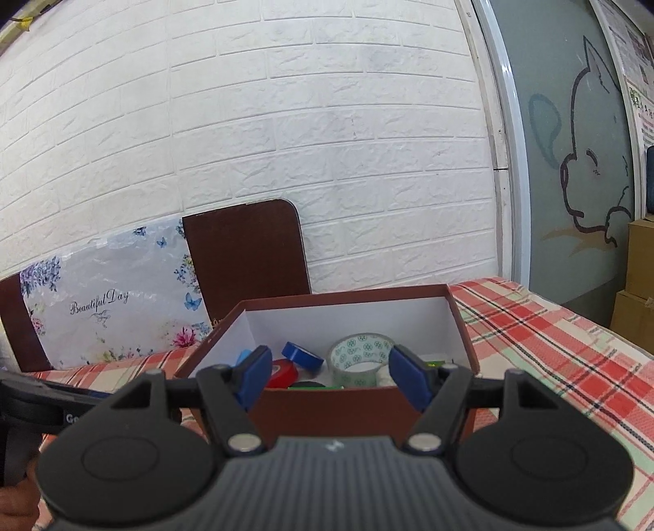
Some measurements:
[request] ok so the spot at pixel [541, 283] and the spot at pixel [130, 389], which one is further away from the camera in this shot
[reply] spot at pixel [541, 283]
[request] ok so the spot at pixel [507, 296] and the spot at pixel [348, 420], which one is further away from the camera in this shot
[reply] spot at pixel [507, 296]
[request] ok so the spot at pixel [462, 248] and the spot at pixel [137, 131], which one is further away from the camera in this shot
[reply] spot at pixel [462, 248]
